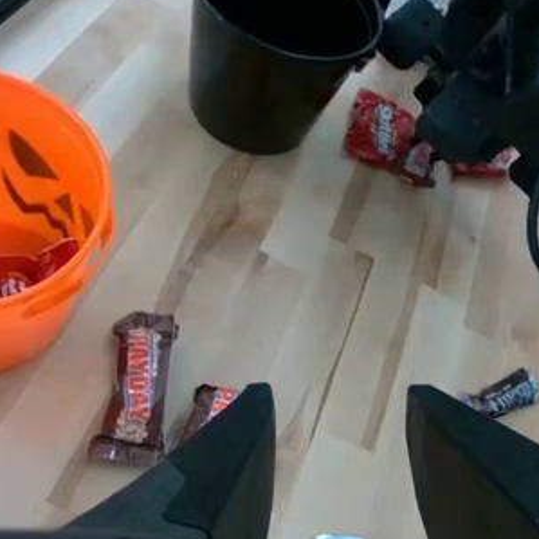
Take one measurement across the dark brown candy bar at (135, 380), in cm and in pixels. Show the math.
Physical size: about 9.3 cm
Opposite edges: (125, 461), (145, 313)
Size in pixels = sqrt((145 - 125)^2 + (461 - 313)^2) = 149 px
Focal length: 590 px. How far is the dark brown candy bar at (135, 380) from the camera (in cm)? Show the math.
Distance from the camera = focal length * physical size / size in pixels = 590 * 9.3 / 149 = 36.8 cm
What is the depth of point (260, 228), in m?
0.458
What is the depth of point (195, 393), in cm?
37.5
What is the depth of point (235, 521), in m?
0.068
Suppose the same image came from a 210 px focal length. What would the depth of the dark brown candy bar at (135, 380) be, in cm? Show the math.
Distance from the camera = focal length * physical size / size in pixels = 210 * 9.3 / 149 = 13.1 cm
